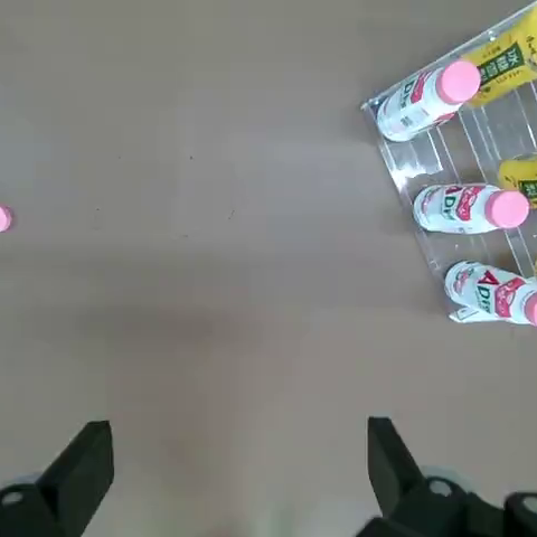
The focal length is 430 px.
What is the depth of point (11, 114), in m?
0.60
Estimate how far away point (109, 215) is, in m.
0.62
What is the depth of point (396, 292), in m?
0.65
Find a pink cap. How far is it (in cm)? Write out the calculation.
Position in the image: (459, 81)
Opposite edges: (444, 68), (473, 97)
Size in pixels = sqrt((473 - 444)**2 + (97 - 68)**2) = 41 px
Real size ~ 4.0 cm
Distance = focal length * real size / size in pixels = 430 * 4.0 / 41 = 42.0 cm
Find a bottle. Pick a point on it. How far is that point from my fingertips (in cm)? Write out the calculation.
Where the fingertips would meet: at (244, 422), depth ~ 15.6 cm
Bottle: at (429, 100), depth ~ 45.3 cm
Forward = object depth - fingertip depth = 45.3 - 15.6 = 29.7 cm
Right of the fingertips ~ 17.8 cm
Down from the fingertips ~ -23.4 cm
Straight-line distance = sqrt(forward**2 + right**2 + down**2) = sqrt(29.7**2 + 17.8**2 + (-23.4)**2) = 41.8 cm
